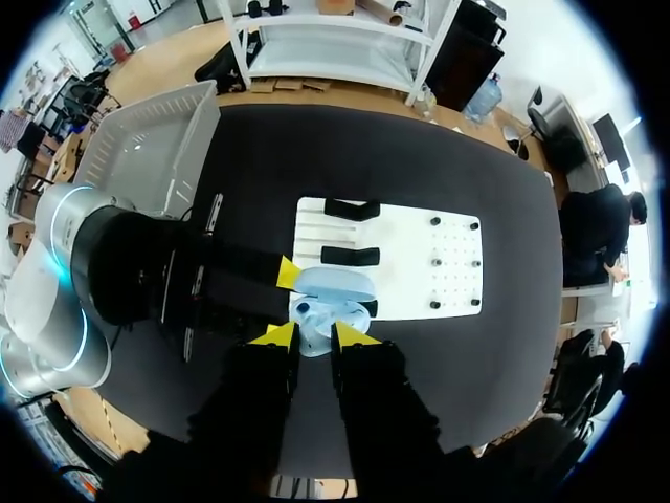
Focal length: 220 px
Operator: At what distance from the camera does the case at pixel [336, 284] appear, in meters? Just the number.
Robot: 0.127
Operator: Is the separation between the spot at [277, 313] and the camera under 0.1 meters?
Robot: No
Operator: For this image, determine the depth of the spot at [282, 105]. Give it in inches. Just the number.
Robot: 13.2
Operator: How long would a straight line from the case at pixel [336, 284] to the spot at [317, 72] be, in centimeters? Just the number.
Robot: 147.2
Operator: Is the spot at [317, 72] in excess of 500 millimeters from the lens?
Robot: Yes
